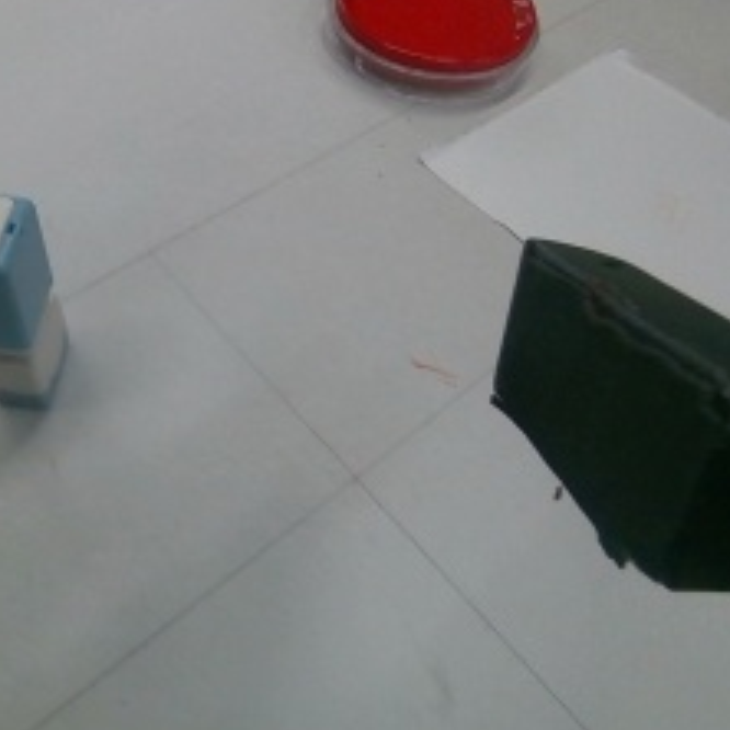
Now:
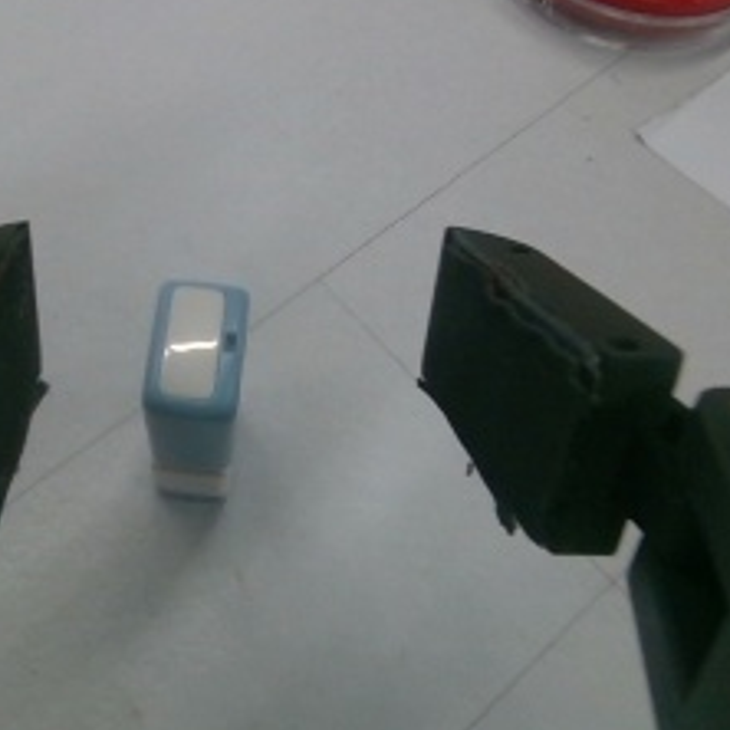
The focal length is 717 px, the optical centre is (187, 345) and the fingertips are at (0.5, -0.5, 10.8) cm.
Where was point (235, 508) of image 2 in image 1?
[57, 415]
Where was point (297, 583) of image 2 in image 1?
[101, 472]
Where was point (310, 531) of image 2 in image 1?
[118, 434]
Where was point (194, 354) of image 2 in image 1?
out of view
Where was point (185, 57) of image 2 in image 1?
[70, 91]
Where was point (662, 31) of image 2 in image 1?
[444, 83]
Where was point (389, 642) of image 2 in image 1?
[167, 517]
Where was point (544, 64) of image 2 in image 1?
[353, 107]
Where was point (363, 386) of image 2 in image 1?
[176, 332]
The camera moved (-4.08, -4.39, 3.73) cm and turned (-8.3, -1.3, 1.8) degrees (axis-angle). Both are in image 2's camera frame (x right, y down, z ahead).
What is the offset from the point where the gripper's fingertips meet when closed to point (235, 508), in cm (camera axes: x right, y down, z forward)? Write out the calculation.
Match in image 1: (57, 415)
Lens distortion: small
Without the rotation = (57, 415) rotated by (8.3, 1.3, -1.8) degrees = (75, 315)
Shift in y = 315 - 508 = -193 px
Pixels from centre = 315 - 345 = -30 px
Depth = (focal length · move down - pixels from centre · move ahead) / shift = (717 · (-4.39) - (-30) · 3.73) / (-193) = (-3147.63 - (-111.9)) / (-193) = -3035.73 / (-193) = 15.7 cm
Right of the camera = (x - centre x) · depth / focal length = (235 - 187) · 15.7 / 717 = 1.1 cm
Down from the camera = (y - centre y) · depth / focal length = (508 - 345) · 15.7 / 717 = 3.6 cm
Offset = (right, down, depth) - fingertips = (1.1, 3.6, 15.7) - (0.5, -0.5, 10.8) = (0.6, 4.1, 4.9) cm
Between the fingers? no
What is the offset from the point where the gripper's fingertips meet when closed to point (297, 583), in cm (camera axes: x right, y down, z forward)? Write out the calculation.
Match in image 1: (101, 472)
Lens distortion: small
Without the rotation = (101, 472) rotated by (8.3, 1.3, -1.8) degrees = (121, 369)
Shift in y = 369 - 583 = -214 px
Pixels from centre = 369 - 345 = 24 px
Depth = (focal length · move down - pixels from centre · move ahead) / shift = (717 · (-4.39) - 24 · 3.73) / (-214) = (-3147.63 - 89.52) / (-214) = -3237.15 / (-214) = 15.1 cm
Right of the camera = (x - centre x) · depth / focal length = (297 - 187) · 15.1 / 717 = 2.3 cm
Down from the camera = (y - centre y) · depth / focal length = (583 - 345) · 15.1 / 717 = 5.0 cm
Offset = (right, down, depth) - fingertips = (2.3, 5.0, 15.1) - (0.5, -0.5, 10.8) = (1.8, 5.5, 4.3) cm
Between the fingers? no
